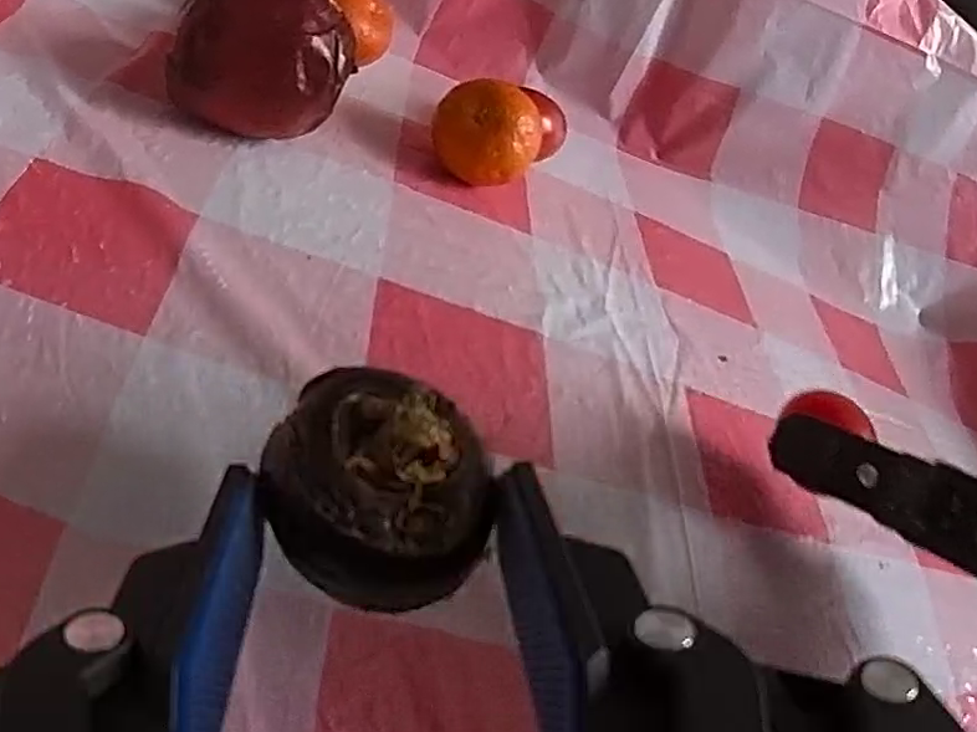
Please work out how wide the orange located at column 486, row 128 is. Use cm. Maybe 4.1 cm.
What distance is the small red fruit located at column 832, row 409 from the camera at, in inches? Roughly 8.0 in from the viewpoint.
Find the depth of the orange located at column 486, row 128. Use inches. Roughly 10.5 in.
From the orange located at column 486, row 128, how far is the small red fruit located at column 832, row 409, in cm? Somewhere around 15.2 cm.
